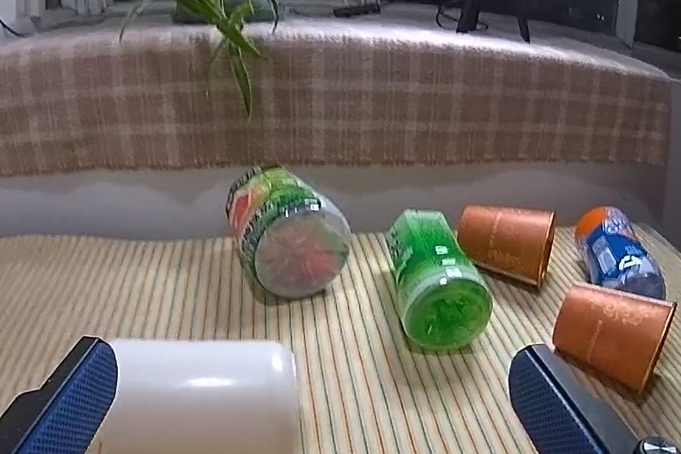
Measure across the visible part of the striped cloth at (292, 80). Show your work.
True size ~ 14.4 cm
Edges: (291, 20), (294, 164)
Size in pixels = sqrt((294 - 291)**2 + (164 - 20)**2) = 144 px
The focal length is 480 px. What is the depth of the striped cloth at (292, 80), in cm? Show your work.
Depth = focal length * true size / size in pixels = 480 * 14.4 / 144 = 48.0 cm
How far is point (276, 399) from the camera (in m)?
0.209
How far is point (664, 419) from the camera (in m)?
0.245
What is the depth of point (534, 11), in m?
1.217
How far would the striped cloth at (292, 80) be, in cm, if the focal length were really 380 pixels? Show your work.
Depth = focal length * true size / size in pixels = 380 * 14.4 / 144 = 38.0 cm
